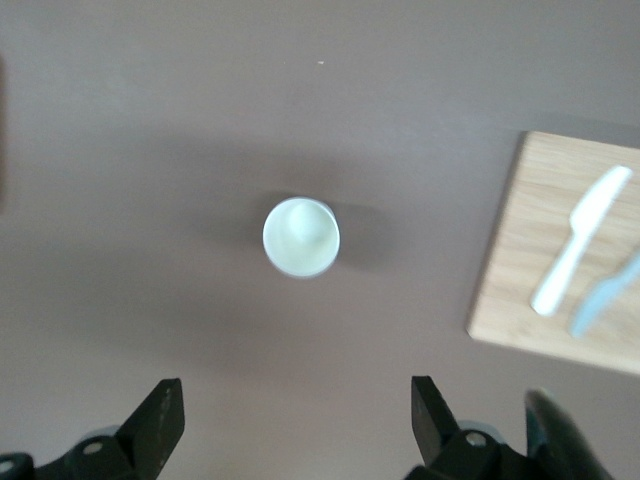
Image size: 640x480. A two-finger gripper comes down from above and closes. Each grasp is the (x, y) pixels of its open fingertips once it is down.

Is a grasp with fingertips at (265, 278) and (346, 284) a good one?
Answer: No

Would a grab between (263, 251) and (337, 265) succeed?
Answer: Yes

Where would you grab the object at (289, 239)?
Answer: [[271, 205], [339, 257]]

